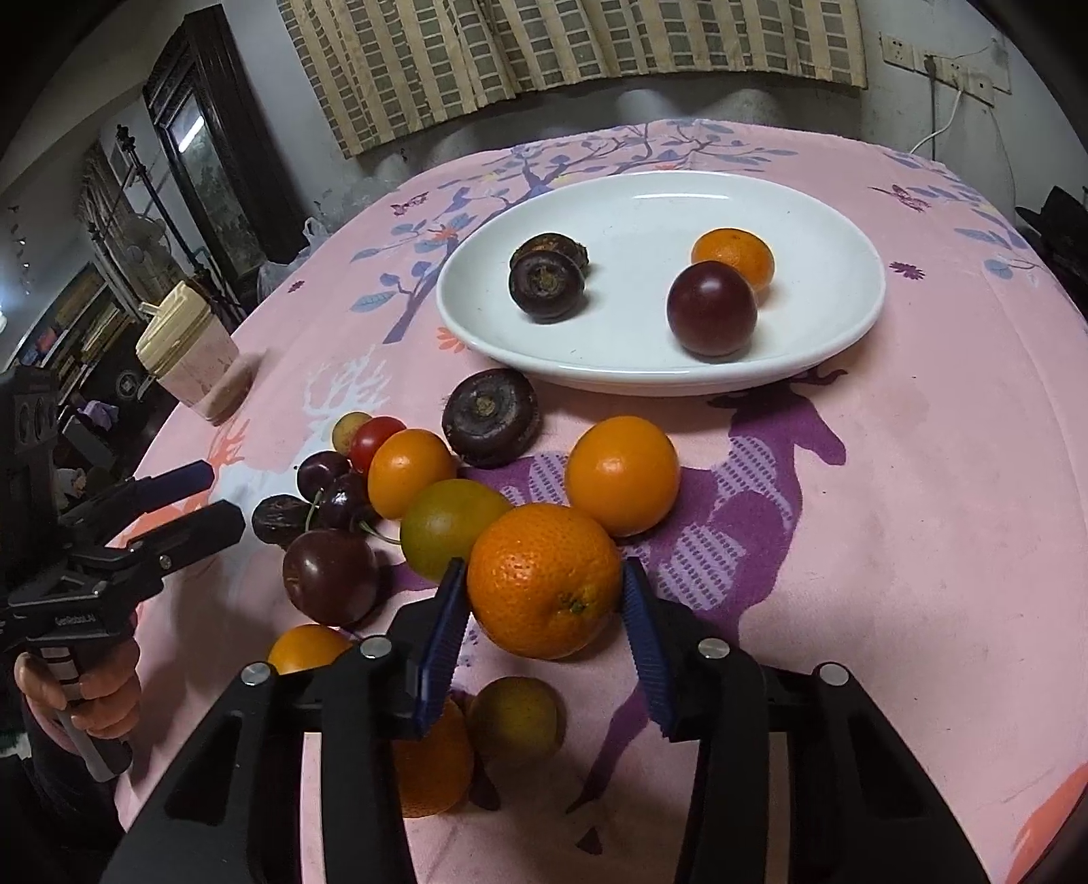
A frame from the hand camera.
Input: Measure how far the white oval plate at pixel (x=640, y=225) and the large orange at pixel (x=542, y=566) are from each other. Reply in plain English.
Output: That's roughly 26.5 centimeters.
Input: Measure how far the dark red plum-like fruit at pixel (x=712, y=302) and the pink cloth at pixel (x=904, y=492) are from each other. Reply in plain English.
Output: That's roughly 10.6 centimeters.
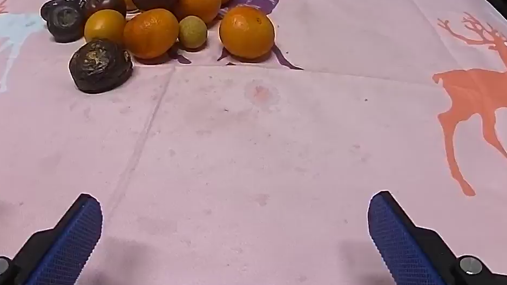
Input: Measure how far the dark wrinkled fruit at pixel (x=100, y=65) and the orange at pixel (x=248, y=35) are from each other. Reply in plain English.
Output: That's roughly 10.7 centimeters.
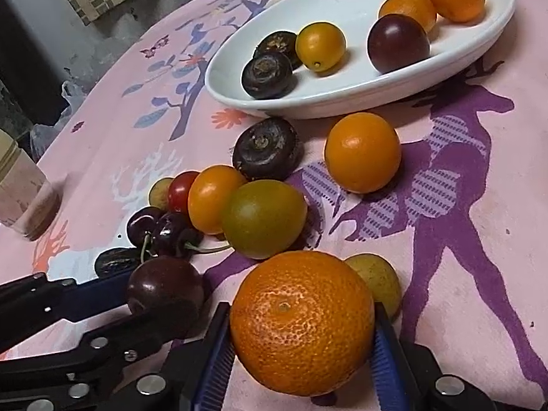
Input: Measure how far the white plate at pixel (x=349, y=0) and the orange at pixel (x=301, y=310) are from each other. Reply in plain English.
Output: That's roughly 34.7 centimeters.
